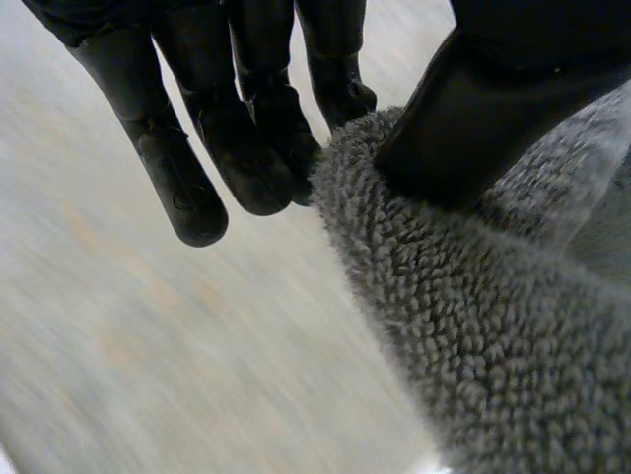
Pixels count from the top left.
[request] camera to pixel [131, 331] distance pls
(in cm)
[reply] 54.3 cm
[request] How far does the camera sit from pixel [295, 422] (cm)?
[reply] 55.7 cm
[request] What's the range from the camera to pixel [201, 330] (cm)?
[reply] 55.8 cm
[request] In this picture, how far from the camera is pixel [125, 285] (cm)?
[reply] 55.0 cm
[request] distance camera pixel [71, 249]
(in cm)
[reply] 54.5 cm
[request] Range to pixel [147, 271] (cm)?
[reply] 55.8 cm
